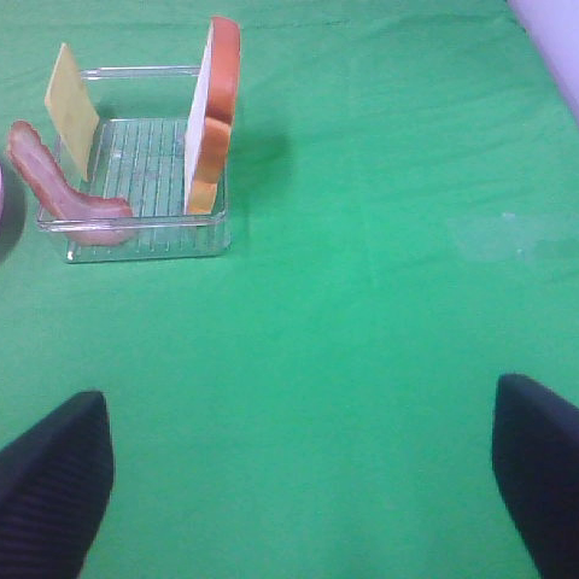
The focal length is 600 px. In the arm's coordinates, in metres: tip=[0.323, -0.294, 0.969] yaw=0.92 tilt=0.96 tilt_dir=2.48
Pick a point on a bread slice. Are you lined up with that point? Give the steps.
Bread slice: pixel (211, 117)
Where the gripper would land if it went straight down: below the picture
Gap right in the picture: about -0.045 m
Gap up in the picture: about 0.266 m
Picture right, in the arm's axes = (cos(yaw), sin(yaw)) = (cos(0.92), sin(0.92)) = (0.606, 0.796)
Picture up, in the arm's axes = (-sin(yaw), cos(yaw)) = (-0.796, 0.606)
Move = gap right * picture right + gap up * picture up = -0.045 * (0.606, 0.796) + 0.266 * (-0.796, 0.606) = (-0.239, 0.125) m
Goal = tip + move = (0.323, -0.294) + (-0.239, 0.125) = (0.084, -0.169) m
Distance to move = sqrt((-0.239)^2 + 0.125^2) = 0.270 m
Lined up (within 0.02 m)? 0.270 >= 0.02, so no
